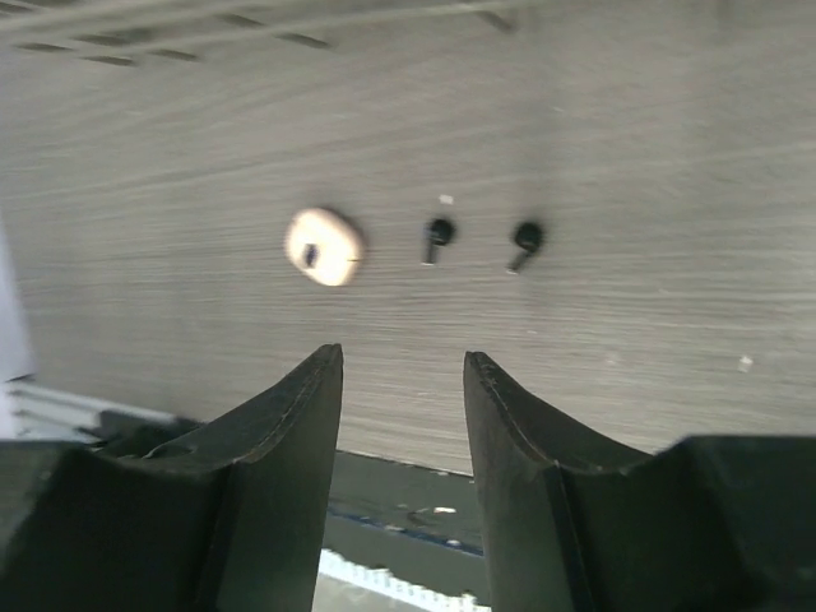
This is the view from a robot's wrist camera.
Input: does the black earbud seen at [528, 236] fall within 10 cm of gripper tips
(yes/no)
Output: no
